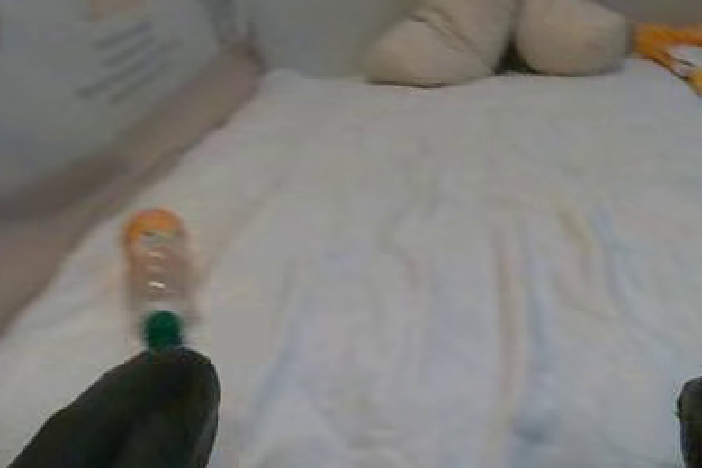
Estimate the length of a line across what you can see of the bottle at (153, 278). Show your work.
True span ≈ 4.8 cm
Edges: (128, 281), (191, 275)
Apparent span = √((191 − 128)² + (281 − 275)²) = 63 px
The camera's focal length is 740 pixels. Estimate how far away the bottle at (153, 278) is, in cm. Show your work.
Depth = focal length × true span ÷ apparent span = 740 × 4.8 ÷ 63 = 56.4 cm
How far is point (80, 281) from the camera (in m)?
0.631
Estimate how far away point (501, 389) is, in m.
0.485
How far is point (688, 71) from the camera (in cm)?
126.2
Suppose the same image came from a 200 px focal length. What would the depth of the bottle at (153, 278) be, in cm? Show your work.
Depth = focal length × true span ÷ apparent span = 200 × 4.8 ÷ 63 = 15.2 cm
